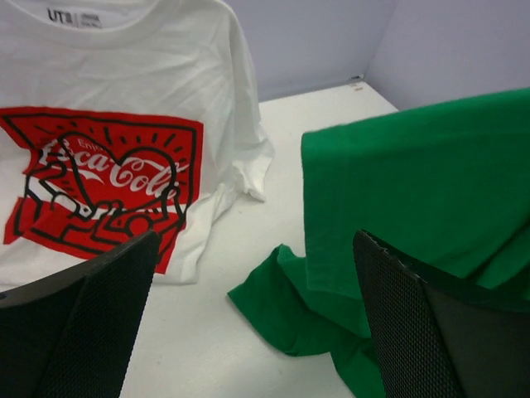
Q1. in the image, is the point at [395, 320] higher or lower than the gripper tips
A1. The point at [395, 320] is lower in the image.

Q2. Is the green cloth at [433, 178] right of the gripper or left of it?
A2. Right, as far as I can tell.

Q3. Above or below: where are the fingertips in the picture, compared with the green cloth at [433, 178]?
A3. The fingertips appear below the green cloth at [433, 178] in the picture.

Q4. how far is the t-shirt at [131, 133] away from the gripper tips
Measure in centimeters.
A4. Roughly 34.2 cm.

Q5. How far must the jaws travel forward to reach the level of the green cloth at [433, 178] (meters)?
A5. Roughly 0.037 m.

